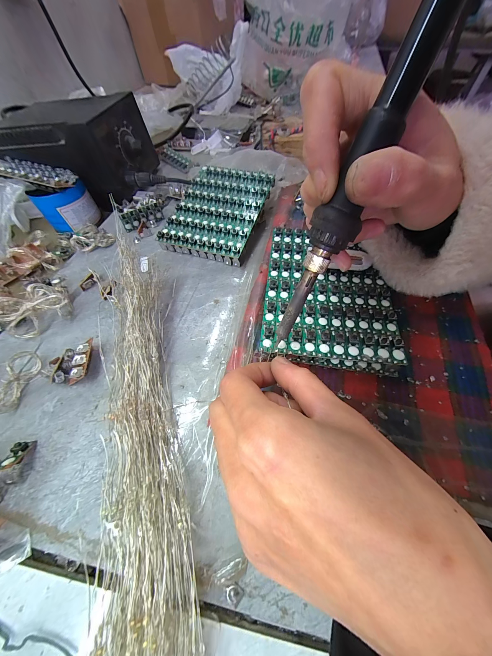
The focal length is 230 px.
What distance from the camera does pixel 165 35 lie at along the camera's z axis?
0.576 metres

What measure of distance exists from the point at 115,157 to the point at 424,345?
0.380 meters

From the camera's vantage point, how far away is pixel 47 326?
0.689ft

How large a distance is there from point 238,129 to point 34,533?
0.544 m

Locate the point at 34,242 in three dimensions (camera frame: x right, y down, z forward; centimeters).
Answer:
(-22.9, -9.2, 26.5)

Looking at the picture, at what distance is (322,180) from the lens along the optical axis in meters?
0.101

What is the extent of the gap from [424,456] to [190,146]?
0.501m

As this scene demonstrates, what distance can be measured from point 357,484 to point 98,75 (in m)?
0.885

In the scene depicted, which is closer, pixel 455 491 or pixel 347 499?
pixel 347 499

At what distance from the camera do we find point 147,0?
0.494 m

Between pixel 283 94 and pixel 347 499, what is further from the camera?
pixel 283 94

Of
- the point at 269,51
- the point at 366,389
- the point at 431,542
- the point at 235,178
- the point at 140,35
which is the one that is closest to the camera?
the point at 431,542

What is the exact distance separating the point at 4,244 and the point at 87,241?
93 millimetres

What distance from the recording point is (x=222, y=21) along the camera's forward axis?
0.609m

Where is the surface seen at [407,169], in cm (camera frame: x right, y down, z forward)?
(6.2, -6.0, 8.7)

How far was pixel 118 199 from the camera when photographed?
0.304 meters

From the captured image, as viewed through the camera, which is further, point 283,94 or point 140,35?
point 140,35

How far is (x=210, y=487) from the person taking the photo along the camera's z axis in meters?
0.140

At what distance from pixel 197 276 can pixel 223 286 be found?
3.1 centimetres

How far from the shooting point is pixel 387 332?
158mm

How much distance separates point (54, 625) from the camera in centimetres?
10.9

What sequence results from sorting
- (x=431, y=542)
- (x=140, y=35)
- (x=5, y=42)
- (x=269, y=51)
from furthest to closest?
(x=140, y=35), (x=269, y=51), (x=5, y=42), (x=431, y=542)

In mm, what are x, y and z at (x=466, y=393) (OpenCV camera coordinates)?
(159, 47, 161)
